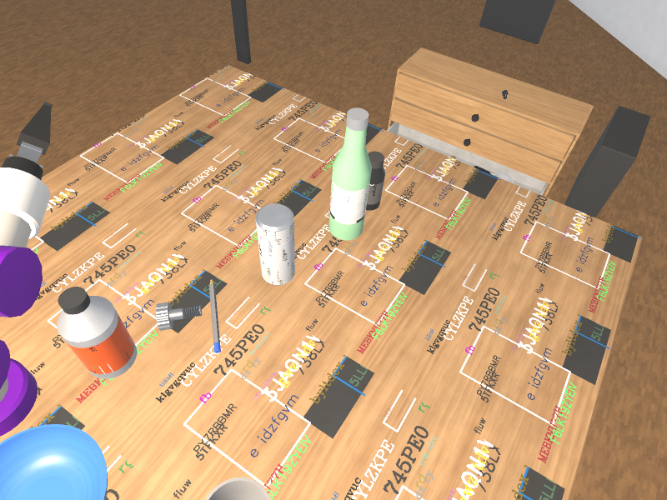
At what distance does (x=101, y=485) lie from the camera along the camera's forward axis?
52.2 cm

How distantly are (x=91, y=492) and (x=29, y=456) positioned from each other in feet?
0.29

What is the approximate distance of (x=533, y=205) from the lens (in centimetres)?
88.2

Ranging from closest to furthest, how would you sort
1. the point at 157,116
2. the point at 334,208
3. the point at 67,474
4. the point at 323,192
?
the point at 67,474
the point at 334,208
the point at 323,192
the point at 157,116

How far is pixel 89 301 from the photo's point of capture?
1.780ft

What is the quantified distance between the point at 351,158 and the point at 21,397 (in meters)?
0.52

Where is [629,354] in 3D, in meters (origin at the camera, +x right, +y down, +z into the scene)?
(1.063, 0.375, 1.677)

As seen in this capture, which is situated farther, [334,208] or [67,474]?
[334,208]

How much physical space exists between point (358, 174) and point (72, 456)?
0.51 metres

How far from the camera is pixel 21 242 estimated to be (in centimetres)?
51.7

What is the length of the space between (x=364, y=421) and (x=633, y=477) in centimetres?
126.7

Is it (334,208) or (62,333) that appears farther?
(334,208)

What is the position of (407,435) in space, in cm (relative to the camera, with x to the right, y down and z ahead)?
(9.4, 23.7, 59.6)

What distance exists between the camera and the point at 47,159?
2.18 meters

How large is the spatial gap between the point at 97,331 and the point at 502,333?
551 mm

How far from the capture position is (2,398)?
0.56 metres

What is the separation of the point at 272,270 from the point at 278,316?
2.73 inches

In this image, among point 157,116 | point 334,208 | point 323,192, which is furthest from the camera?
point 157,116

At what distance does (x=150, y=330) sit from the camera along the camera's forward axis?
67.3cm

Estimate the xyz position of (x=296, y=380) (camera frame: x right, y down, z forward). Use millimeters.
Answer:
(-50, 177, 636)

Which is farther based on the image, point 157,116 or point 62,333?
point 157,116

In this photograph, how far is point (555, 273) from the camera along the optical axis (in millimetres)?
778

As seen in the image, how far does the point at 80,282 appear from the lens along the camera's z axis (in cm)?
72.0
